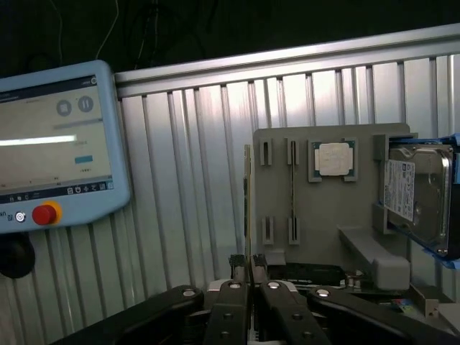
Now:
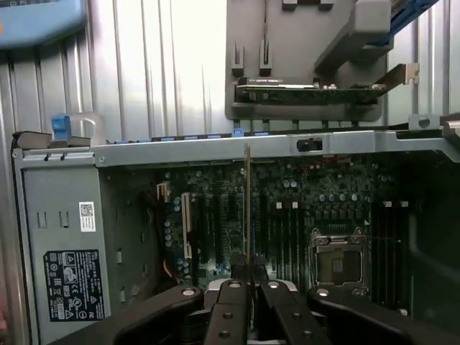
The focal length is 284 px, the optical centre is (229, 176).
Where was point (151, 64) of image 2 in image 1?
[189, 229]
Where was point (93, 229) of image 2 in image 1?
out of view
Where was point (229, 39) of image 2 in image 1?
[259, 210]
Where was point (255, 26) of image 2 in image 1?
[283, 199]
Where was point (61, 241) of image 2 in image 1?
out of view
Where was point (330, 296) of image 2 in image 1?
on the gripper
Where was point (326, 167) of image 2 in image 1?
hidden
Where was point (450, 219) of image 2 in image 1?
out of view
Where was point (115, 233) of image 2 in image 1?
out of view
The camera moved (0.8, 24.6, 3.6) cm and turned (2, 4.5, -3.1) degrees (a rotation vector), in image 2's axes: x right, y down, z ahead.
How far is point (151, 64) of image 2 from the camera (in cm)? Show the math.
In image 1: (189, 229)
Lens distortion: small
Corrected for the turn = (189, 229) rotated by (-2, -4.5, 3.1) degrees = (162, 237)
Parallax in y = 237 - 64 = 173 px
Pixels from centre = 237 - 176 = 61 px
Depth = (focal length * move down - pixels from centre * move ahead) / parallax = (284 * 24.6 - 61 * 3.6) / 173 = (6986.4 - 219.6) / 173 = 6766.8 / 173 = 39.1 cm
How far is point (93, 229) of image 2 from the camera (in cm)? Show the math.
In image 1: out of view, so can't triangulate
Depth by eye ≈ 23.8 cm
